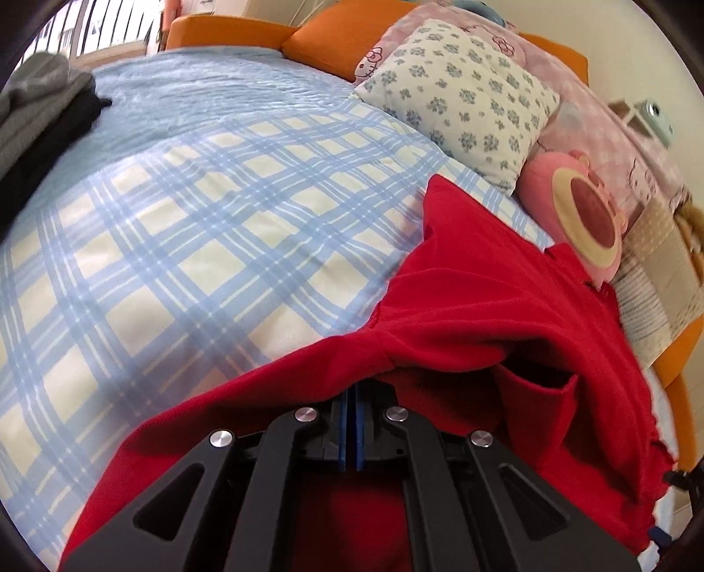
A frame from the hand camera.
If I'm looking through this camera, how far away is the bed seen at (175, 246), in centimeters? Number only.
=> 12.7
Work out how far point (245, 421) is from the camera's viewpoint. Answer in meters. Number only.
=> 0.088
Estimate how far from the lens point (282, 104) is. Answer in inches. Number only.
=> 12.2
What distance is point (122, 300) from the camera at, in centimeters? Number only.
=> 9.7
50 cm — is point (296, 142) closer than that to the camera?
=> Yes
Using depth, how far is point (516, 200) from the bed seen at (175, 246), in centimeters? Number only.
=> 63.1
